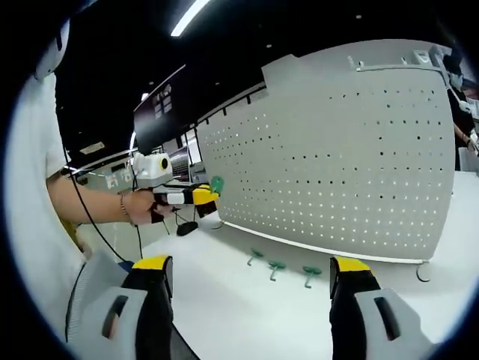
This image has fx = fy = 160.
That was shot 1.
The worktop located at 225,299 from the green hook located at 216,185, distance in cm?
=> 23.8 cm
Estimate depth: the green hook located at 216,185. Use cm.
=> 28.7 cm
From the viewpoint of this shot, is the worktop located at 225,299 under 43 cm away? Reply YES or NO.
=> YES
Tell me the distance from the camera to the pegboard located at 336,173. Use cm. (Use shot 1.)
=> 26.6 cm
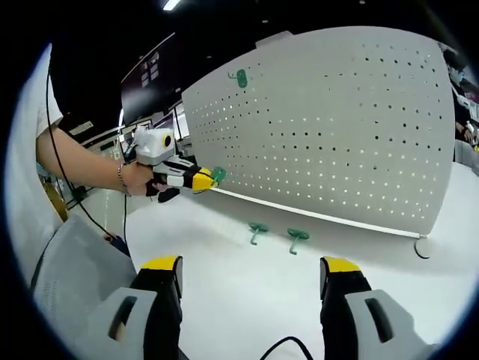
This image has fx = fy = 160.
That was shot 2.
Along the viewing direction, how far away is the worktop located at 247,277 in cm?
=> 22.0 cm
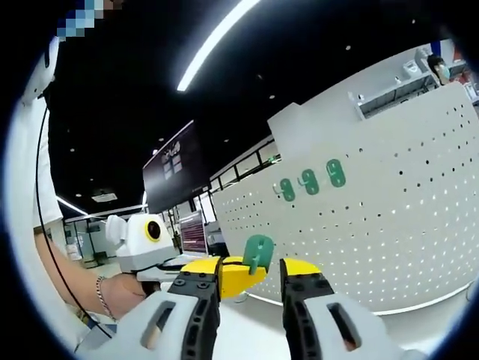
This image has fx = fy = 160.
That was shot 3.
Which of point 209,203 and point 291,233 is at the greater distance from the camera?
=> point 209,203
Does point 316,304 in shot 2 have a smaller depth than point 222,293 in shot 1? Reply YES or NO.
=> YES
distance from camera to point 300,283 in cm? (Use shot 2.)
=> 19.0 cm
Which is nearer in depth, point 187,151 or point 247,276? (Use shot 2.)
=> point 247,276
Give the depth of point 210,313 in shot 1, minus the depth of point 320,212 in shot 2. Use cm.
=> -8.7 cm
